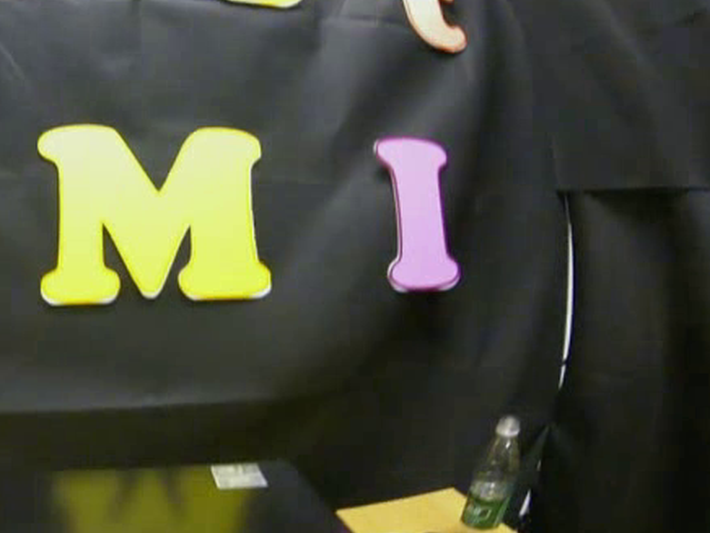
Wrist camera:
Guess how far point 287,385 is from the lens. 71.9 centimetres
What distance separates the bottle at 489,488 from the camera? 56.1 centimetres
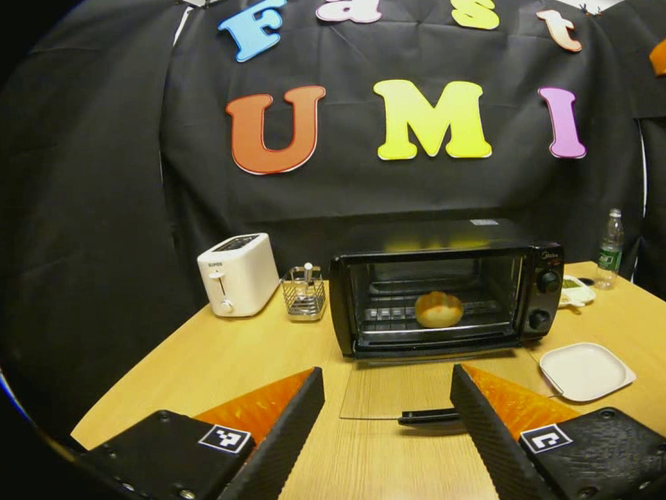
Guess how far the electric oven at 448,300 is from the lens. 37.0 centimetres
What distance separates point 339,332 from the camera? 39.4 centimetres
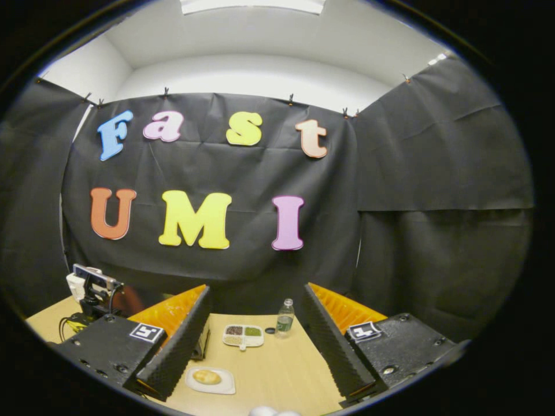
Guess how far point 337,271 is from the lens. 98.5 centimetres
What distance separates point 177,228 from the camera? 77.2 centimetres
